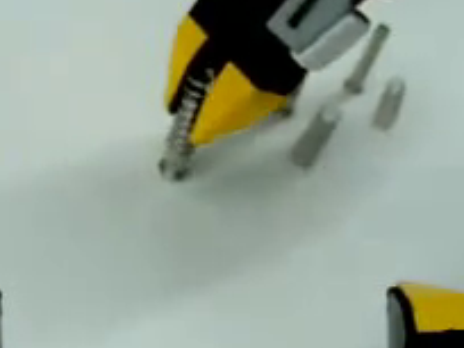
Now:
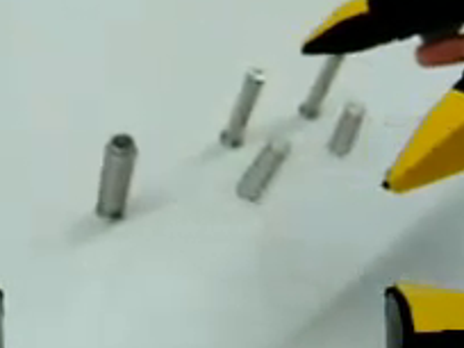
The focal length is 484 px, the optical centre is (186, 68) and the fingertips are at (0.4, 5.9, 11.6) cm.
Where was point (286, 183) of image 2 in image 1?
[334, 153]
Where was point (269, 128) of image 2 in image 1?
[318, 100]
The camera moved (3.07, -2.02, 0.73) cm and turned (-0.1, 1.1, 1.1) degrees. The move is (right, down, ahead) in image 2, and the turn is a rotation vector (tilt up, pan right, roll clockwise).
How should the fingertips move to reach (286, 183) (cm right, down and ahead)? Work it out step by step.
Match in image 1: (334, 153)
Lens distortion: too large to triangulate
Depth ≈ 30.1 cm
Right of the camera ≈ 6.4 cm
Down from the camera ≈ 7.4 cm
From the fingertips = (right, down, depth) - fingertips = (6.4, 7.4, 30.1) - (0.4, 5.9, 11.6) = (6.0, 1.5, 18.5) cm
Between the fingers? no
